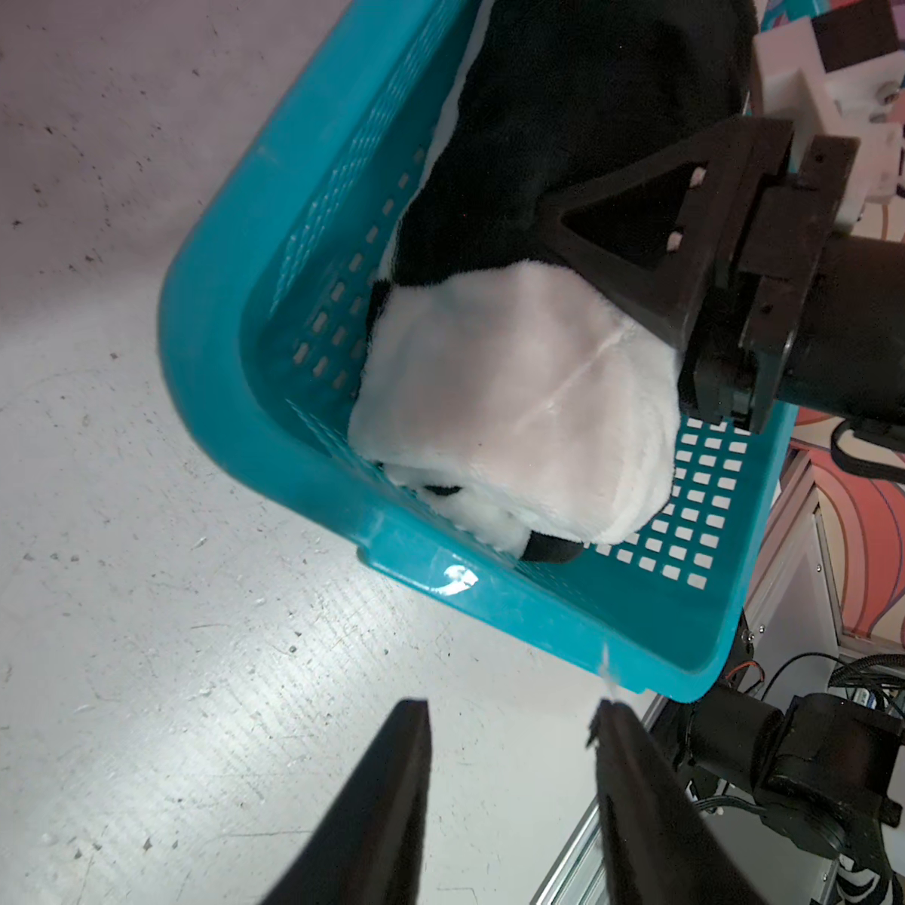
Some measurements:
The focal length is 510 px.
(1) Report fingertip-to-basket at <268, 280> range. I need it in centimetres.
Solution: around 10.3 centimeters
